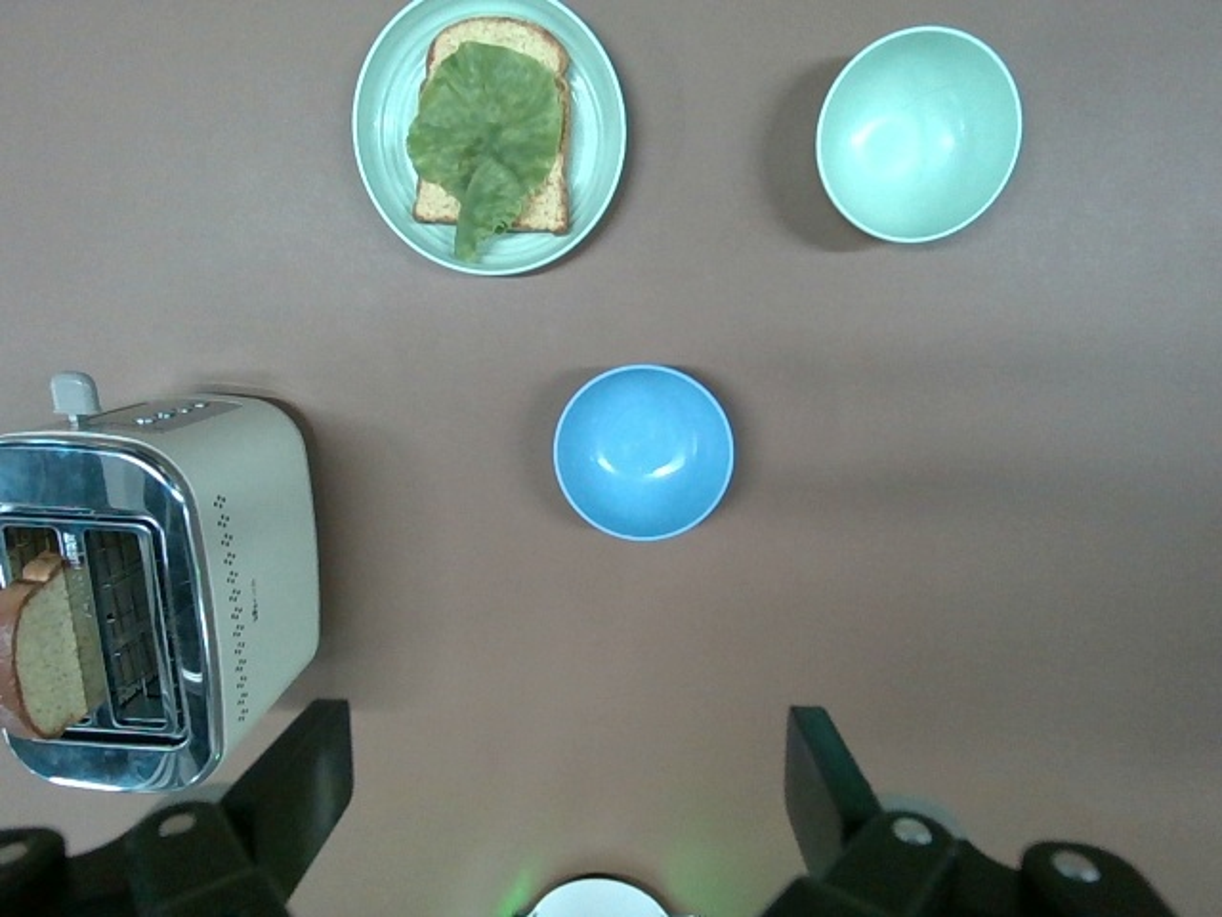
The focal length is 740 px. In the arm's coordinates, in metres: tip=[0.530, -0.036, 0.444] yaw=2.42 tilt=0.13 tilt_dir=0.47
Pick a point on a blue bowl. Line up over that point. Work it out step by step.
Blue bowl: pixel (642, 449)
Where the gripper would land: (631, 428)
Gap right in the picture ≈ 0.009 m
Gap up in the picture ≈ -0.018 m
Picture right, in the arm's axes = (cos(yaw), sin(yaw)) = (cos(2.42), sin(2.42)) = (-0.751, 0.661)
Picture up, in the arm's axes = (-sin(yaw), cos(yaw)) = (-0.661, -0.751)
Move = gap right × picture right + gap up × picture up = 0.009 × (-0.751, 0.661) + (-0.018) × (-0.661, -0.751) = (0.005, 0.019) m
New position = tip + move = (0.530, -0.036) + (0.005, 0.019) = (0.535, -0.017) m
Distance to move = √(0.005² + 0.019²) = 0.01965 m
Lined up to begin with (within 0.02 m)? 0.01965 < 0.02, so yes
